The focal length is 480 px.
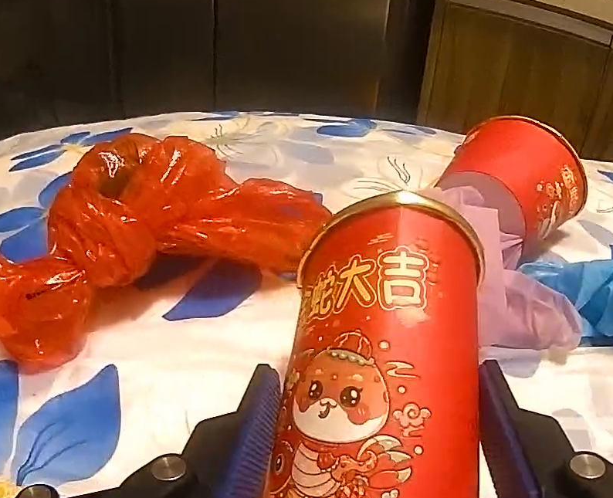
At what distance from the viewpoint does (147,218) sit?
171 millimetres

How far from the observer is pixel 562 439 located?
7.7 cm

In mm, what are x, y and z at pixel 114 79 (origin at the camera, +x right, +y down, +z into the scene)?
(-492, -419, 1081)

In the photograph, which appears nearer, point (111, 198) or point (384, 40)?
point (111, 198)

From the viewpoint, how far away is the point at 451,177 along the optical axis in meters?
0.208

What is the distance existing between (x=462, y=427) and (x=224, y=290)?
13.1 cm

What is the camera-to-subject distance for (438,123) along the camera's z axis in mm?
861

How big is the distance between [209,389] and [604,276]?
0.542 feet

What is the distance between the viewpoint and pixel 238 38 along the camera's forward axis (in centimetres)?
83.4

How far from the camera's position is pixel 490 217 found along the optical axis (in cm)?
17.0

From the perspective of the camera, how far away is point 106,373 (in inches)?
6.22

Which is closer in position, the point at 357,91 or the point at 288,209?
the point at 288,209

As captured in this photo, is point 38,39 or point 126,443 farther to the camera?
point 38,39

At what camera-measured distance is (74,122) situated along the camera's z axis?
3.694 feet

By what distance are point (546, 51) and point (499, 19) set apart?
0.319 ft

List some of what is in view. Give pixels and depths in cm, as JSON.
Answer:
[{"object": "crumpled red plastic bag", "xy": [133, 228], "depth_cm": 16.7}, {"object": "flowered tablecloth", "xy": [149, 374], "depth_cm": 16.1}, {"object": "red paper cup", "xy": [388, 297], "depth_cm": 9.9}]

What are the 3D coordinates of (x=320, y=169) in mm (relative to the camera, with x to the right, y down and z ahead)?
(8, -50, 299)

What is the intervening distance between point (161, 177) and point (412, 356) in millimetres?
121
